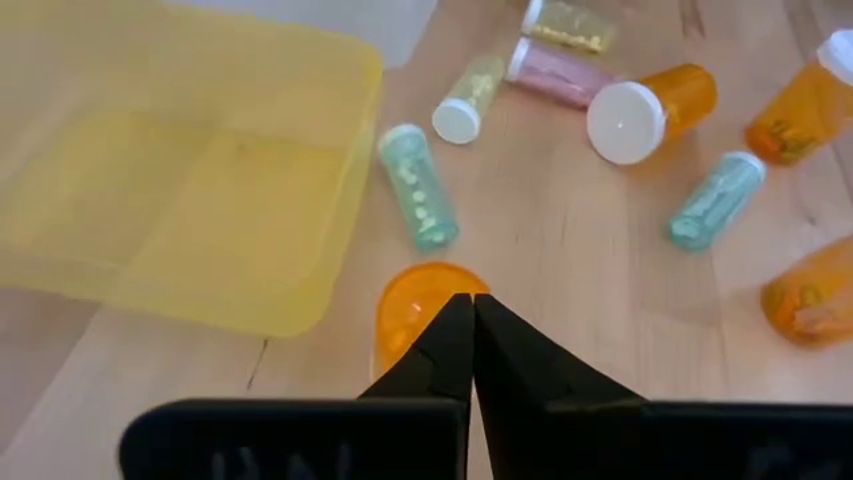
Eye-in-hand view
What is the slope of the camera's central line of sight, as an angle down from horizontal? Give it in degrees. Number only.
59
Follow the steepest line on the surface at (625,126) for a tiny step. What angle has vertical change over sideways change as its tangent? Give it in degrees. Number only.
84
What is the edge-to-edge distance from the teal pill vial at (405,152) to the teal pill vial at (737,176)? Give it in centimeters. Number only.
11.9
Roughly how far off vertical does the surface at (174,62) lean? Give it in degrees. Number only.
4
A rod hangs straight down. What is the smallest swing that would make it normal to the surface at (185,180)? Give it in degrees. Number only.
0
